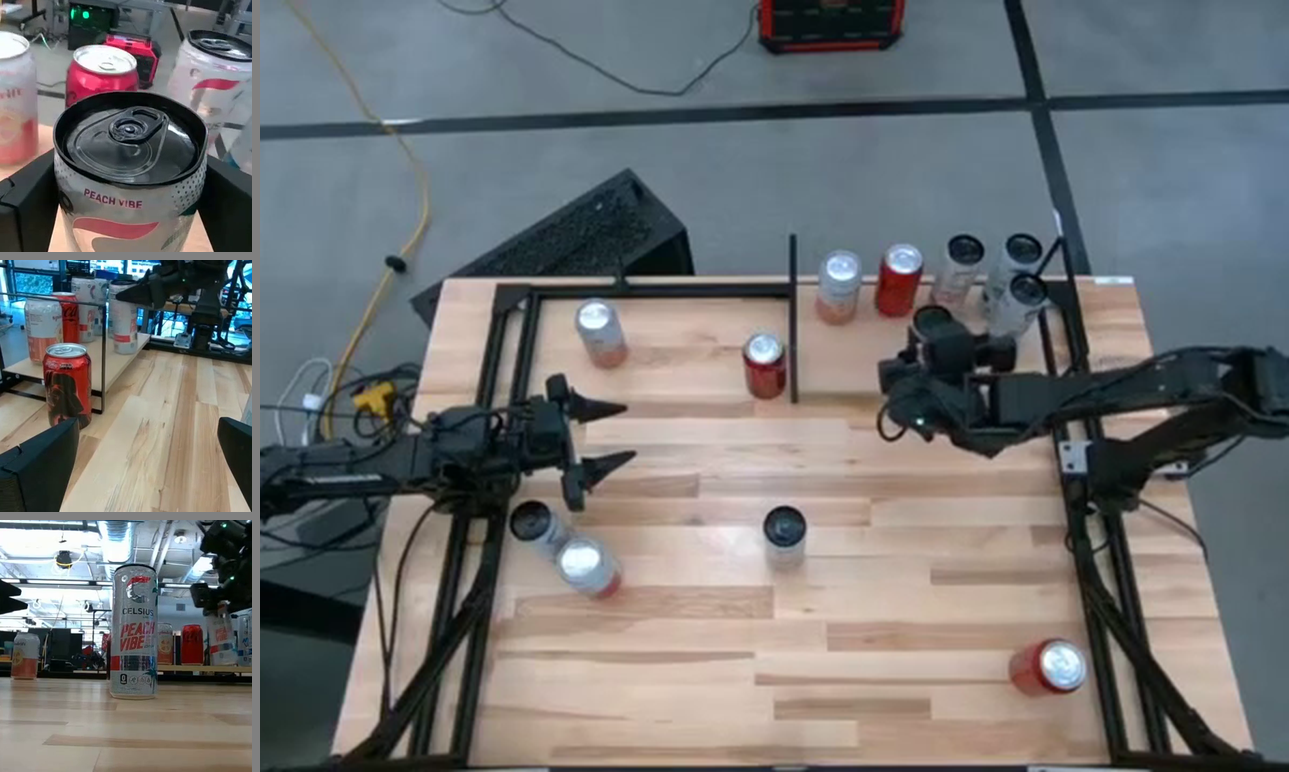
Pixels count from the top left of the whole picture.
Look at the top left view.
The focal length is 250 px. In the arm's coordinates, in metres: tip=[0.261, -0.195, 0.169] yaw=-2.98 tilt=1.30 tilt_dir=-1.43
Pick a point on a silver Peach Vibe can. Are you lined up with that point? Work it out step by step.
Silver Peach Vibe can: at (128, 177)
Where the gripper would land, going straight down: (127, 159)
Error right in the picture ≈ -0.005 m
Error up in the picture ≈ -0.029 m
Picture right, in the arm's axes = (cos(yaw), sin(yaw)) = (cos(-2.98), sin(-2.98)) = (-0.987, -0.161)
Picture up, in the arm's axes = (-sin(yaw), cos(yaw)) = (0.161, -0.987)
Move = error right × picture right + error up × picture up = -0.005 × (-0.987, -0.161) + (-0.029) × (0.161, -0.987) = (0.000, 0.029) m
New position = tip + move = (0.261, -0.195) + (0.000, 0.029) = (0.261, -0.166) m
Distance to move = √(0.000² + 0.029²) = 0.029 m
Lined up (within 0.02 m)? 0.029 ≥ 0.02, so no
